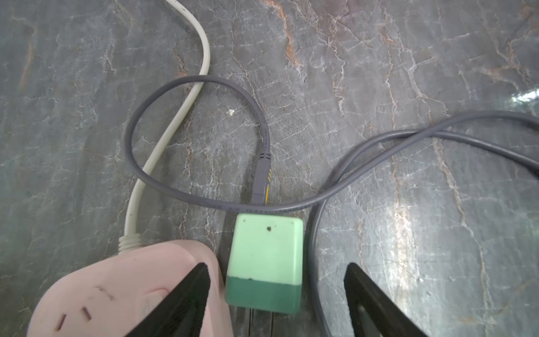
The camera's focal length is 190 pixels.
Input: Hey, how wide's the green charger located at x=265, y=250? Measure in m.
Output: 0.040 metres
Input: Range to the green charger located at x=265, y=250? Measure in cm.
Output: 10.5 centimetres
